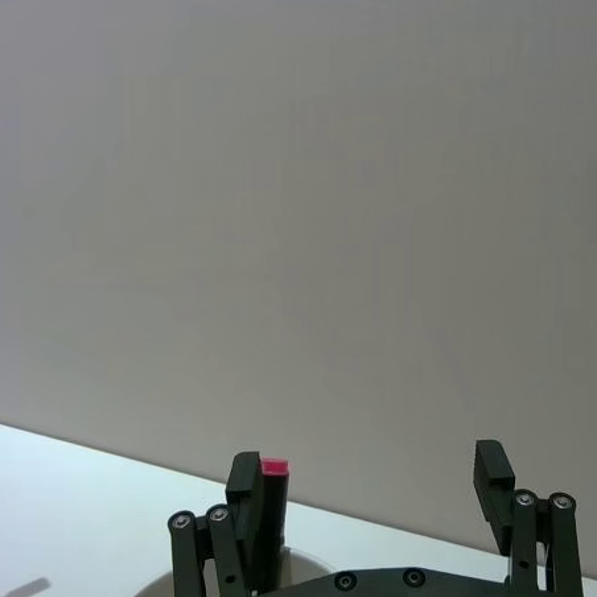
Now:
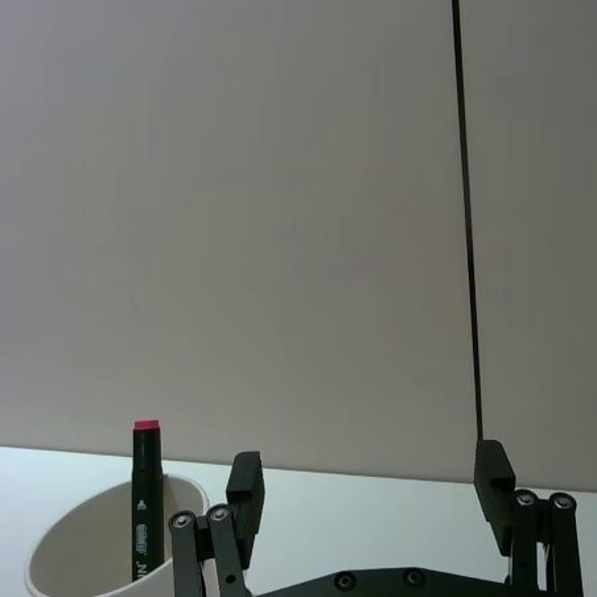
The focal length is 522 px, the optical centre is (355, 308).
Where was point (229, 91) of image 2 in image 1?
[429, 12]
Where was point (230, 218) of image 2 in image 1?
[383, 188]
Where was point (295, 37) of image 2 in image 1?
out of view
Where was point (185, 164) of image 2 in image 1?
[337, 105]
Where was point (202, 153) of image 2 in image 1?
[366, 94]
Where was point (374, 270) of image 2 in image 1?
[576, 289]
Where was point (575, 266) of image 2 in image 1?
out of view
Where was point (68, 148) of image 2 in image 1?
[177, 63]
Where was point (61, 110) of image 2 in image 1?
[180, 10]
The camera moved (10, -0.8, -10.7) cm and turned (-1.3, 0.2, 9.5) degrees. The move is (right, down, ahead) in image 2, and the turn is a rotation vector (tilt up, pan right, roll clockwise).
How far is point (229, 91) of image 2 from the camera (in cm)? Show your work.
Same point in image 1: (429, 12)
Lens distortion: small
With the camera's turn undone = (429, 12) rotated by (1.3, -0.2, -9.5) degrees = (377, -12)
Parallax in x = 377 - 229 = 148 px
Pixels from centre = 377 - 355 = 22 px
Depth = (focal length * move right - pixels from centre * move ahead) / parallax = (522 * 10 - 22 * (-10.7)) / 148 = (5220 - (-235.4)) / 148 = 5455.4 / 148 = 36.9 cm
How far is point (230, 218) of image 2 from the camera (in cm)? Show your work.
Same point in image 1: (383, 188)
Lens distortion: small
With the camera's turn undone = (383, 188) rotated by (1.3, -0.2, -9.5) degrees = (360, 173)
Parallax in x = 360 - 230 = 130 px
Pixels from centre = 360 - 355 = 5 px
Depth = (focal length * move right - pixels from centre * move ahead) / parallax = (522 * 10 - 5 * (-10.7)) / 130 = (5220 - (-53.5)) / 130 = 5273.5 / 130 = 40.6 cm
